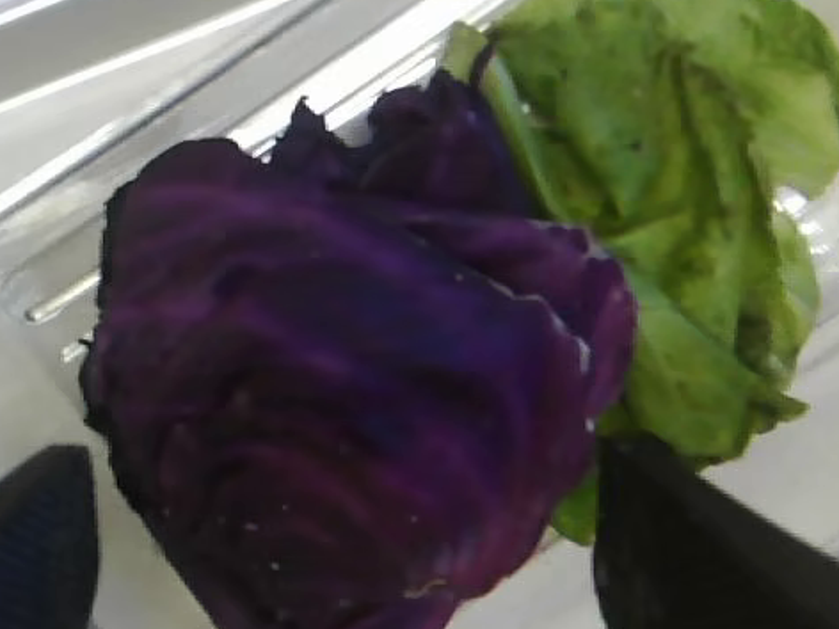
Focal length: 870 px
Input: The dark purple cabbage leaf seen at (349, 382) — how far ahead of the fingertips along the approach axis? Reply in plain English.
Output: In the pointing direction, the distance still to close between the jaws and the dark purple cabbage leaf seen at (349, 382) is 32 millimetres.
